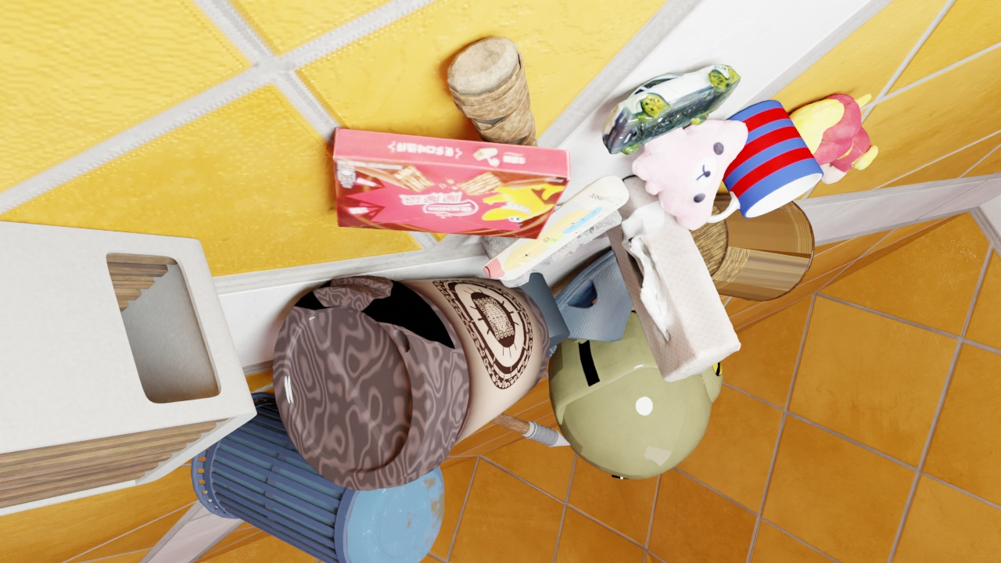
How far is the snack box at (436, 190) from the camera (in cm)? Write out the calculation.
Opposite edges: (333, 176), (560, 197)
True size across the view ≈ 13.9 cm
Apparent size = √((560 − 333)² + (197 − 176)²) = 228 px
Focal length ≈ 720 px
Depth = focal length × true size ÷ apparent size = 720 × 13.9 ÷ 228 = 43.9 cm
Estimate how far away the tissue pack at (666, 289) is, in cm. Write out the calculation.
Opposite edges: (624, 180), (705, 369)
True size across the view ≈ 18.9 cm
Apparent size = √((705 − 624)² + (369 − 180)²) = 206 px
Depth = focal length × true size ÷ apparent size = 720 × 18.9 ÷ 206 = 66.1 cm
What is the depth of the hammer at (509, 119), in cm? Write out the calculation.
Opposite edges: (452, 59), (569, 255)
True size across the view ≈ 16.3 cm
Apparent size = √((569 − 452)² + (255 − 59)²) = 228 px
Depth = focal length × true size ÷ apparent size = 720 × 16.3 ÷ 228 = 51.5 cm
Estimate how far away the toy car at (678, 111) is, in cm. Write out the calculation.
Opposite edges: (602, 138), (740, 76)
True size across the view ≈ 10.6 cm
Apparent size = √((740 − 602)² + (138 − 76)²) = 151 px
Depth = focal length × true size ÷ apparent size = 720 × 10.6 ÷ 151 = 50.5 cm
